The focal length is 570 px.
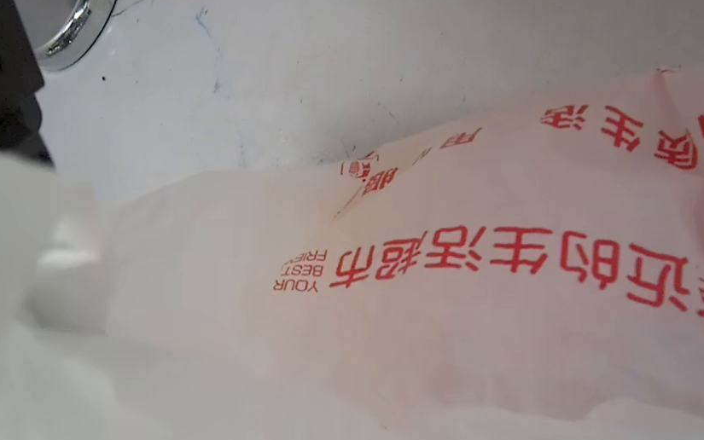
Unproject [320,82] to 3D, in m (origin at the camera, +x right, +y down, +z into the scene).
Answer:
(-0.020, -0.072, 0.348)

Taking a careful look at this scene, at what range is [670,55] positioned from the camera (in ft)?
0.843

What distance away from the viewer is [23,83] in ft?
0.393

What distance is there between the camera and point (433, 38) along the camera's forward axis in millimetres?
315

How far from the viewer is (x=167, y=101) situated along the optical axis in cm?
41.2

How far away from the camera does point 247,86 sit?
37.5 cm

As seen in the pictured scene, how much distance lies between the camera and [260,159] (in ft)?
1.174

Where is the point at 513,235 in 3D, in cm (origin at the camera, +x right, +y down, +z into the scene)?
(4.9, 0.6, 18.1)

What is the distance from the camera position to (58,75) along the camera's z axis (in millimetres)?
487

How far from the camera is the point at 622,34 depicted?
268 mm

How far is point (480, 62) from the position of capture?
30.0 cm
